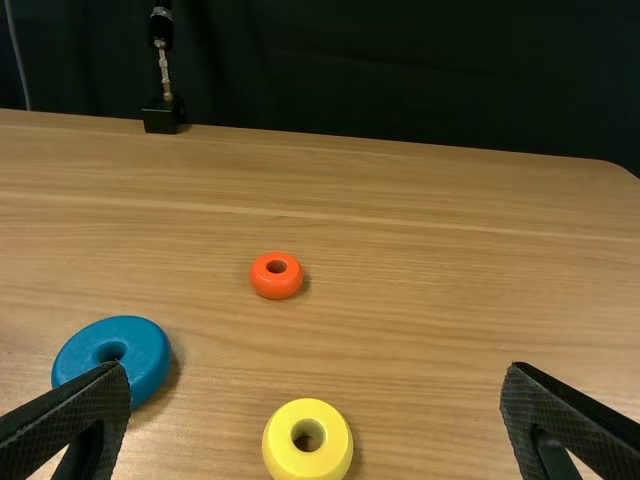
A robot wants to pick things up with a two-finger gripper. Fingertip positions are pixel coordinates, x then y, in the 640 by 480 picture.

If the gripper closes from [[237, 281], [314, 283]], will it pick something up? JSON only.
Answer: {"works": true}

